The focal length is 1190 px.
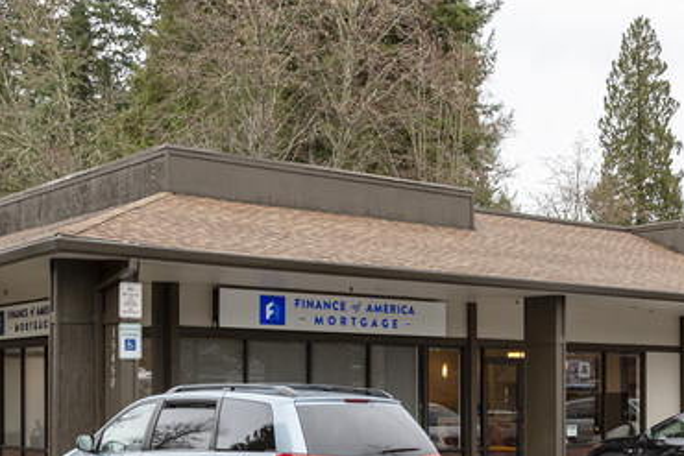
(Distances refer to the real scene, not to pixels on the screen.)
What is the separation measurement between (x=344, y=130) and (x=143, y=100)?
9.02 m

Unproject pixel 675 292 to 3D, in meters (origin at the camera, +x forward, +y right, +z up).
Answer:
(20.28, 5.82, -1.12)

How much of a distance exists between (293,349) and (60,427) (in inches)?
232

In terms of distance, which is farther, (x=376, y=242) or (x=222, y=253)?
(x=376, y=242)

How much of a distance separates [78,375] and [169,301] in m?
3.14

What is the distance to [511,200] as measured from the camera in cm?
4812

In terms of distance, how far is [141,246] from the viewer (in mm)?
14595

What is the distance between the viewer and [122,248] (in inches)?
565

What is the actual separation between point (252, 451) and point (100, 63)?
4699cm

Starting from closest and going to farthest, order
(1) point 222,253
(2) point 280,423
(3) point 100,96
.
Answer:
(2) point 280,423 → (1) point 222,253 → (3) point 100,96

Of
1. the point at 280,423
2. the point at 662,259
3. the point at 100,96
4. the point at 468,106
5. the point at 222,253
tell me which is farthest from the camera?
the point at 100,96

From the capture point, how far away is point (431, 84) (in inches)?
1386

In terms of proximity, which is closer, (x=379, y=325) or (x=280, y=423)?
(x=280, y=423)

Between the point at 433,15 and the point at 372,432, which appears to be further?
the point at 433,15

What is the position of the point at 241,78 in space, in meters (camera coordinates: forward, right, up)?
(34.98, -2.82, 4.27)

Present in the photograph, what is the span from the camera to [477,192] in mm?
40203

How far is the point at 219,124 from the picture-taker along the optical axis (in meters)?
36.9

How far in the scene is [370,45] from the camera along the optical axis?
35.1 metres

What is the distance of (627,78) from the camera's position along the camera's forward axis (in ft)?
189

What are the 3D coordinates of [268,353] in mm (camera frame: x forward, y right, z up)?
(20105, -1203, -2108)

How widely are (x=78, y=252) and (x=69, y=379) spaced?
195 centimetres

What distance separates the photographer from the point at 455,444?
22.1 m

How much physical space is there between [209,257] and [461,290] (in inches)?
235
